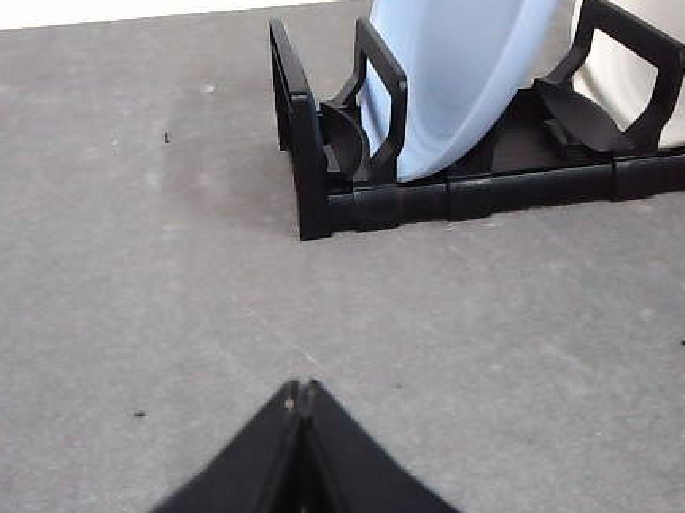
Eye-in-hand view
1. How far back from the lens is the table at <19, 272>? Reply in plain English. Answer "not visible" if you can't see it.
Maybe 14.0 inches.
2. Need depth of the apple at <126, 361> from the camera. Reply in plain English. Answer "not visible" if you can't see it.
not visible
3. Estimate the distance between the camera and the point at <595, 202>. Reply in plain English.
Maybe 15.6 inches.
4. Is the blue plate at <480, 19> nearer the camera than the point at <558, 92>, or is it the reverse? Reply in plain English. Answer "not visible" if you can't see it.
Looks like the blue plate at <480, 19>.
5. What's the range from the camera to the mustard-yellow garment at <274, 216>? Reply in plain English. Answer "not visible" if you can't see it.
not visible
